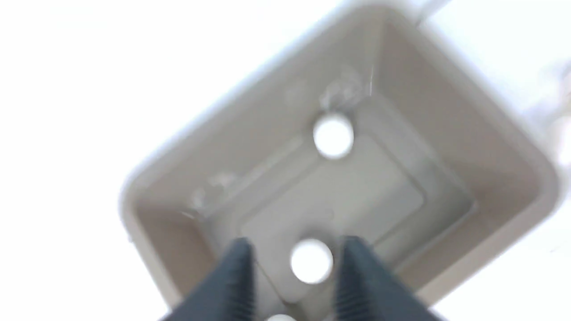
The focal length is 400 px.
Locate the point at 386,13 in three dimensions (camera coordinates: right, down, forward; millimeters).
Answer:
(80, -124, 328)

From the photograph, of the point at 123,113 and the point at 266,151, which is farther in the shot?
the point at 123,113

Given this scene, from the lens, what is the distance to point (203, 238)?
38.9 centimetres

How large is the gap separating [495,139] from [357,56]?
13.7 cm

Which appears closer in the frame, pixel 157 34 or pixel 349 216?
pixel 349 216

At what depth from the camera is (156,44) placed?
1.528 feet

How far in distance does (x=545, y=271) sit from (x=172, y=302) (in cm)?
30.3

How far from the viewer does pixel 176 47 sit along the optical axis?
1.511ft

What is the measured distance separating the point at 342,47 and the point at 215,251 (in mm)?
221

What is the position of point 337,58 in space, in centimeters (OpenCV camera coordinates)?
(4.3, -9.2, 34.6)

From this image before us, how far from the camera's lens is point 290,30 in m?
0.443

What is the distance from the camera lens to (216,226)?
391mm

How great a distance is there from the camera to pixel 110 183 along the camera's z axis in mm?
425

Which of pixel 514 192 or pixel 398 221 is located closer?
pixel 514 192

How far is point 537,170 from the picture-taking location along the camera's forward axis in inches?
10.95

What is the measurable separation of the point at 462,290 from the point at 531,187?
0.113 metres

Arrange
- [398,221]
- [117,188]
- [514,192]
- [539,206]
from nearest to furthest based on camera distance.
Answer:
[539,206] < [514,192] < [398,221] < [117,188]

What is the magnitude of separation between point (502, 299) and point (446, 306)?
46mm

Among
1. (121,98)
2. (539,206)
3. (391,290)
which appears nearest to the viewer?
(391,290)

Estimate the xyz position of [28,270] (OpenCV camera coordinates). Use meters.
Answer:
(-0.262, 0.107, 0.410)

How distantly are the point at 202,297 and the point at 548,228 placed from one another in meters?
0.358

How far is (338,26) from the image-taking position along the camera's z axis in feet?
1.042

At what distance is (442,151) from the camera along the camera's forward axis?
368mm
